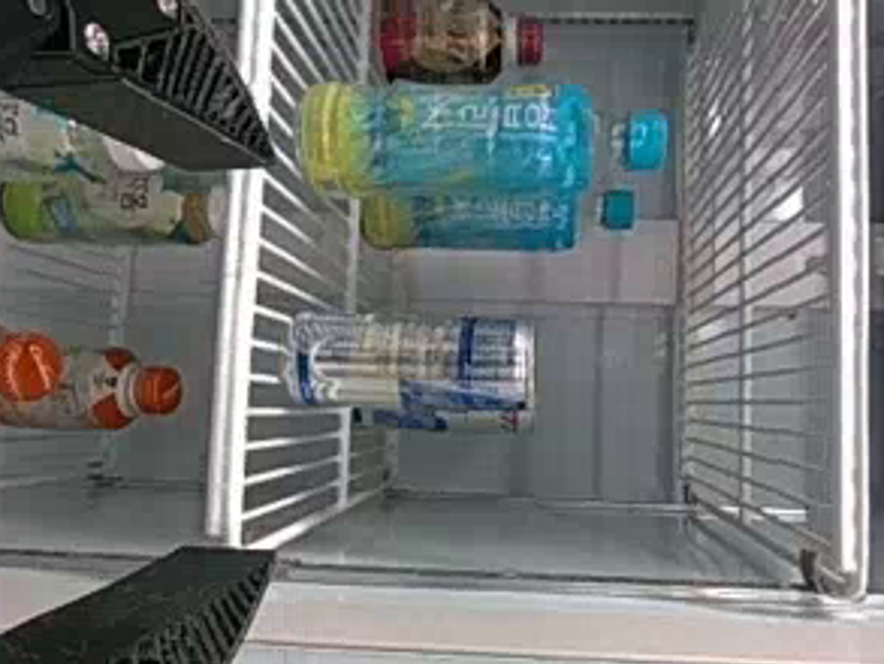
grip width for the can seen at [405, 363]: 0.049 m
longest side of the can seen at [405, 363]: 0.131 m
